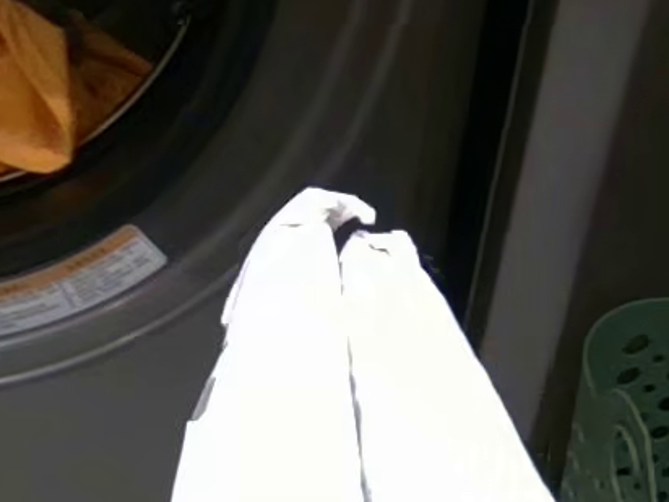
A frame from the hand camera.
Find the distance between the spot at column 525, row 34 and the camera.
669 millimetres
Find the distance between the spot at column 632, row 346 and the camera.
776 millimetres
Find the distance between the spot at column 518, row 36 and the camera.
676 millimetres
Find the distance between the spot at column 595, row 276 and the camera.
748 millimetres
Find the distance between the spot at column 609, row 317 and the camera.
749 millimetres
